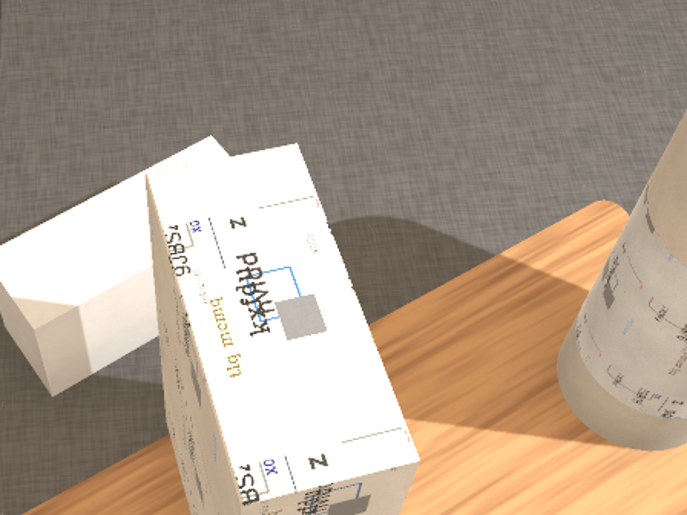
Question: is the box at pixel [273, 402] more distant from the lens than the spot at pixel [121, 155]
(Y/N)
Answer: N

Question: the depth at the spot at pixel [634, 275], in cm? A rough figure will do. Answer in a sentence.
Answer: The distance from the camera to the spot at pixel [634, 275] comes out to 53 centimeters.

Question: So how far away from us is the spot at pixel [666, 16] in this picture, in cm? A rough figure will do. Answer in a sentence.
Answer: Seen from the camera, the spot at pixel [666, 16] lies at a depth of 81 centimeters.

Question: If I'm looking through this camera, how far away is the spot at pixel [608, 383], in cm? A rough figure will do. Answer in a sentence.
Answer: The distance between the lens and the spot at pixel [608, 383] is 59 centimeters.

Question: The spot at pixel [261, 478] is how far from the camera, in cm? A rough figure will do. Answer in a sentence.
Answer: By my estimate, the spot at pixel [261, 478] is 35 centimeters from the camera.

